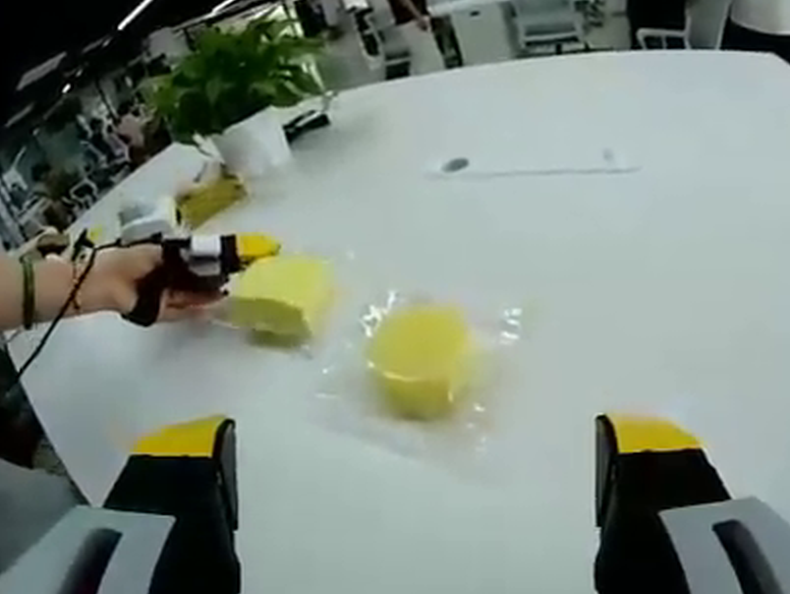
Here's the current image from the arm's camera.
I'm about to grab the round yellow silicone block at <421, 353>. How wide is it?
A. 0.4in
B. 1.6in
C. 0.8in
D. 3.1in
D. 3.1in
Let me check the distance from the paler rectangular yellow block at <280, 294> to the round yellow silicone block at <421, 353>.
A. 12.5in
B. 6.7in
B. 6.7in
Is it the potted plant at <240, 91> or the tabletop at <728, 227> that's farther from the camera?
A. the potted plant
B. the tabletop
A. the potted plant
I need to know which is nearer the camera, the round yellow silicone block at <421, 353> or the paler rectangular yellow block at <280, 294>.
A. the round yellow silicone block
B. the paler rectangular yellow block
A. the round yellow silicone block
